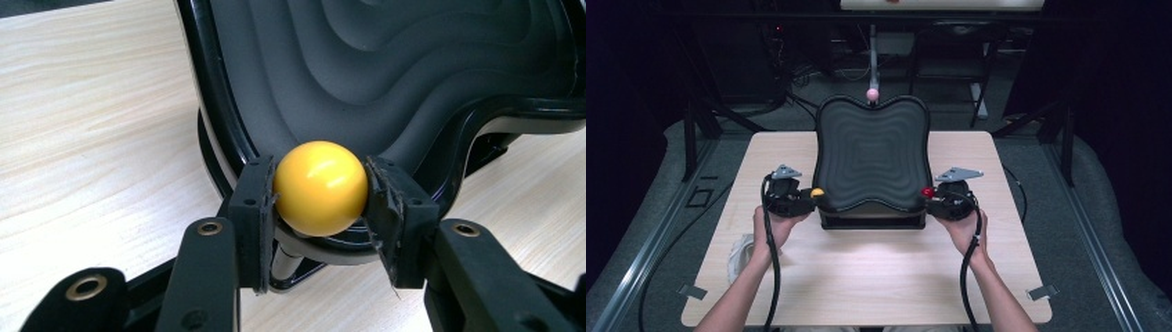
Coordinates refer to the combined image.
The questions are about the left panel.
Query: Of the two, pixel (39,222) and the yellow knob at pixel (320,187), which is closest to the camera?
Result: Pretty sure it's the yellow knob at pixel (320,187).
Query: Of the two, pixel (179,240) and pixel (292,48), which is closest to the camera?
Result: Pretty sure it's pixel (292,48).
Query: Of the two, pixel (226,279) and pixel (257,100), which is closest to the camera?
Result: Pretty sure it's pixel (226,279).
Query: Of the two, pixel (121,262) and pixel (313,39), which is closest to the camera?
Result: Pretty sure it's pixel (313,39).
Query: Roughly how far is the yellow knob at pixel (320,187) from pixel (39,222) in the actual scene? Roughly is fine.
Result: Roughly 22 centimetres.
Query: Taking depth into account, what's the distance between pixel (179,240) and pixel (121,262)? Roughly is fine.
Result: Just about 4 centimetres.
